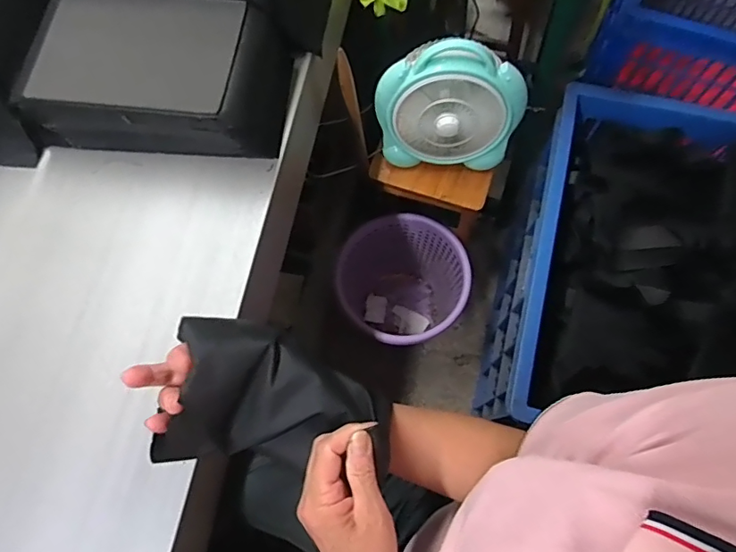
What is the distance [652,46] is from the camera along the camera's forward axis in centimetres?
103.8

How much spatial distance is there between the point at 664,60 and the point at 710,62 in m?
0.082

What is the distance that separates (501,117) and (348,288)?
0.579 metres

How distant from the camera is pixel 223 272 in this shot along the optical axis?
581 millimetres

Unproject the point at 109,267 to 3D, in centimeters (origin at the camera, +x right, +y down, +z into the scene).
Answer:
(-29.9, -1.0, 59.1)

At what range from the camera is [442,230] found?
106.0 centimetres

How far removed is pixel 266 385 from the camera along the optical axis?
0.420m

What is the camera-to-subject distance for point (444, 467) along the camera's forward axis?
1.495 feet

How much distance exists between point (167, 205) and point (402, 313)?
761 mm

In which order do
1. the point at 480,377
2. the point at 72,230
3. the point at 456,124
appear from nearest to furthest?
1. the point at 72,230
2. the point at 456,124
3. the point at 480,377

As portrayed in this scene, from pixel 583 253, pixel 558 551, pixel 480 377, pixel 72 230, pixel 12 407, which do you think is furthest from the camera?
pixel 480 377

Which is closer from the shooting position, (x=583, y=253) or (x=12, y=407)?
(x=12, y=407)

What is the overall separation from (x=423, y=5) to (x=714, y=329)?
3.718 feet

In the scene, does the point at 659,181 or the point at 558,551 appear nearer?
the point at 558,551

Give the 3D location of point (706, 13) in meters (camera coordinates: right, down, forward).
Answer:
(0.966, -0.749, 1.459)

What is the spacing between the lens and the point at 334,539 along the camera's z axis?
364 mm

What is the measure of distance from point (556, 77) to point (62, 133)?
1216mm

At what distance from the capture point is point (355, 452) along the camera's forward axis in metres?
0.382

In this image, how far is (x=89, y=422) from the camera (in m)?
0.534

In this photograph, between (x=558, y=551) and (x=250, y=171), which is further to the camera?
(x=250, y=171)

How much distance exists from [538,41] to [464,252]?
2.368ft

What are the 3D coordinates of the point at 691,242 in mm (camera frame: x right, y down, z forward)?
(535, -55, 844)

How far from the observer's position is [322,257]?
111.2cm
